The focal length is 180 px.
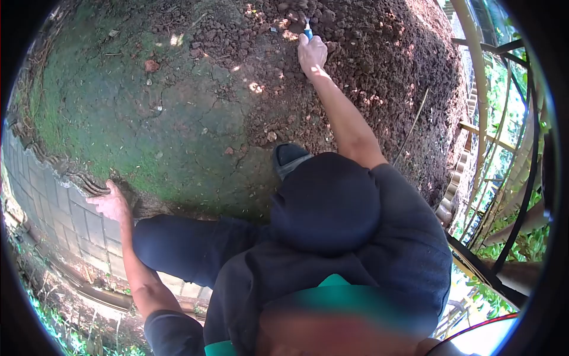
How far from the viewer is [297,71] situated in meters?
0.444

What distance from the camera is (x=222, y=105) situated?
1.349 ft

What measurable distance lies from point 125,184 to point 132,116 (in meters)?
0.208

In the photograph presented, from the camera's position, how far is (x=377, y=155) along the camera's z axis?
242 mm

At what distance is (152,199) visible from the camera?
1.449 feet

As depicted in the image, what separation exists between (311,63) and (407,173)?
86.5cm

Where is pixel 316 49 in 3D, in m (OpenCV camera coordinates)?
(0.091, -0.294, 0.350)

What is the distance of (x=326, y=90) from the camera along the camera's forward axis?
342 mm

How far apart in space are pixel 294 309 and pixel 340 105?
1.116 feet

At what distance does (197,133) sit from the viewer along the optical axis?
40.0 cm

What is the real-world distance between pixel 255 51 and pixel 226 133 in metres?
0.235

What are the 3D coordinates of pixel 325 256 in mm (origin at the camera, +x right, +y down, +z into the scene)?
(47, 83, 166)

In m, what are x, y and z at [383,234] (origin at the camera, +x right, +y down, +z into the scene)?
(0.102, 0.058, 0.149)

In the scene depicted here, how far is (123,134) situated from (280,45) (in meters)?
0.474

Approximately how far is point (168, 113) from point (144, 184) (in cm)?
21.9

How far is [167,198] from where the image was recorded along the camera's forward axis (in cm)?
45.2

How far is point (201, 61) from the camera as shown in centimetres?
36.1

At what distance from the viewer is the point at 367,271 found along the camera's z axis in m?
0.128
